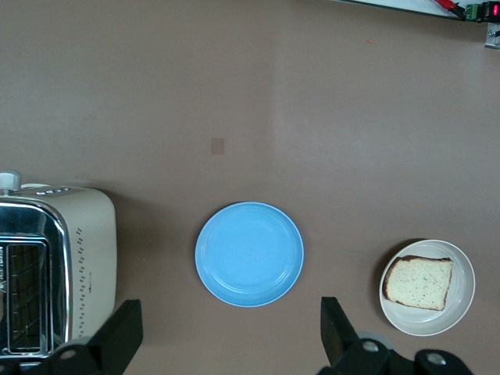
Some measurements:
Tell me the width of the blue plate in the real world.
Roughly 19.9 cm.
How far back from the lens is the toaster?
Roughly 36.6 cm.
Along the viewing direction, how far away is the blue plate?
Roughly 56.8 cm.
